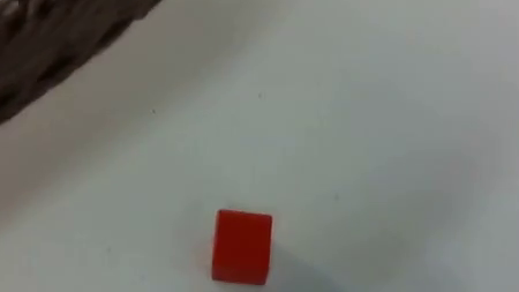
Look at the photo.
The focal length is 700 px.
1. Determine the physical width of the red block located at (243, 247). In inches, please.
1.1
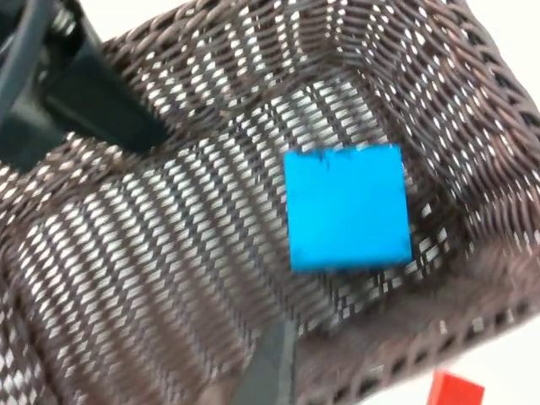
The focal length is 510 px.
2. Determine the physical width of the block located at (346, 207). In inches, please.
2.0
